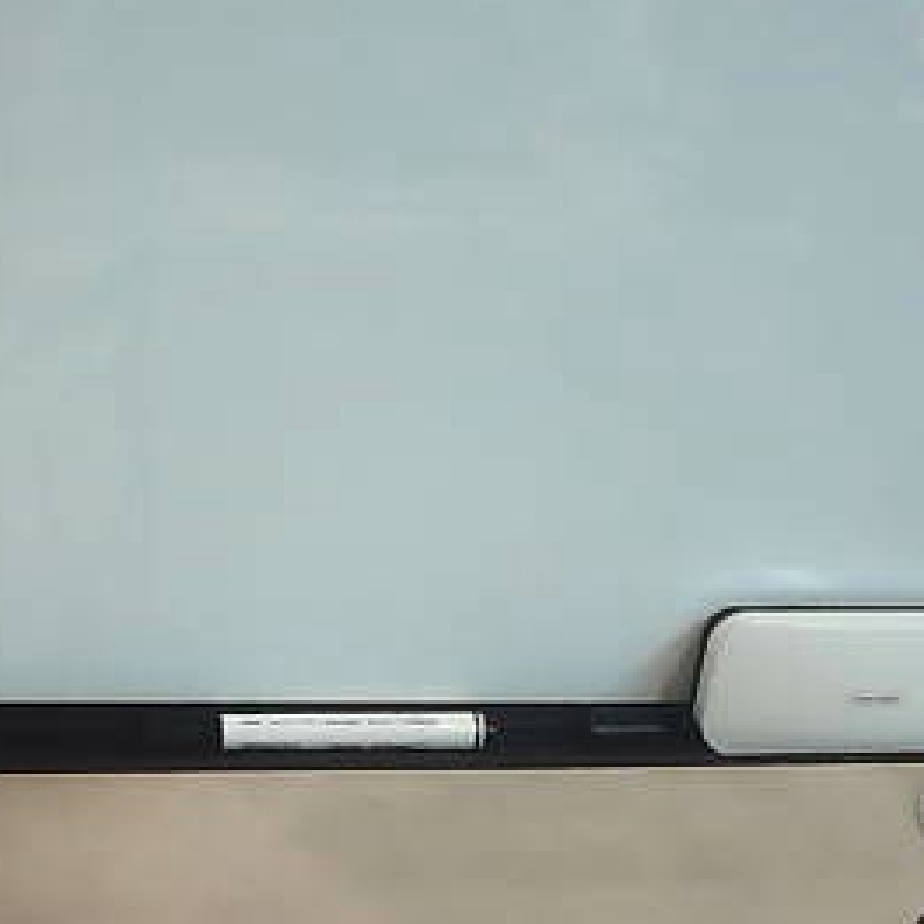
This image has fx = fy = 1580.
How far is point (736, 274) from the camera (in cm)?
58.7
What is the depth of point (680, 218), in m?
0.574
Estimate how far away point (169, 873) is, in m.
1.742
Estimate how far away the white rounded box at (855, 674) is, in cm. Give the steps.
Real span ≈ 6.1 cm
Opposite edges: (855, 607), (855, 754)
Apparent span = 754 - 607 = 147 px
Depth = focal length × real span / apparent span = 1580 × 6.1 / 147 = 65.6 cm
